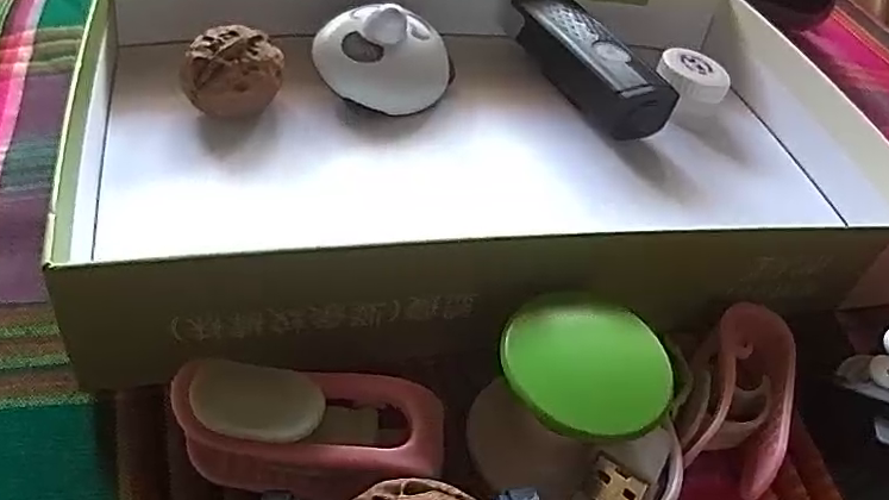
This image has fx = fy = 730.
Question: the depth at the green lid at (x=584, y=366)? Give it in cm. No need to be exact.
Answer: 13 centimeters.

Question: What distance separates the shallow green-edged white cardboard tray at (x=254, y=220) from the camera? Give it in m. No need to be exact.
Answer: 0.18 meters.

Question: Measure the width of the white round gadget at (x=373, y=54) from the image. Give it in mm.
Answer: 40 millimeters.

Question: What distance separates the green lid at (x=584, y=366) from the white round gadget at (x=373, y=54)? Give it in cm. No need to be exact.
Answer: 12 centimeters.

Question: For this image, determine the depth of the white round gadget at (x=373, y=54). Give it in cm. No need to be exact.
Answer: 21 centimeters.

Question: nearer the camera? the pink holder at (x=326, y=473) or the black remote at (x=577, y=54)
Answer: The pink holder.

